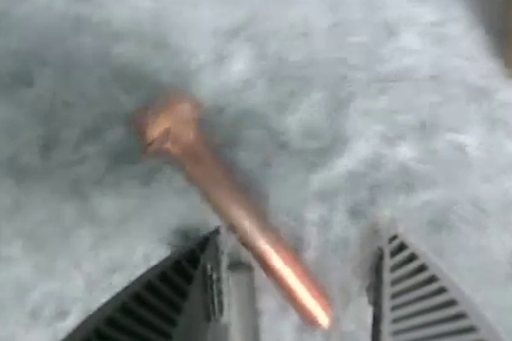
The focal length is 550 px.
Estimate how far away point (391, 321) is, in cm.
9.8
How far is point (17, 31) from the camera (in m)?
0.148
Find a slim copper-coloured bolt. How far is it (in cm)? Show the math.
Pixel: (168, 129)
Endpoints: (156, 104), (291, 303)
Size in the image = sqrt((291 - 156)**2 + (303 - 104)**2) = 240 px
Actual size ~ 6.7 cm
Depth = focal length * actual size / size in the image = 550 * 6.7 / 240 = 15.4 cm
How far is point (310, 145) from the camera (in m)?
0.164
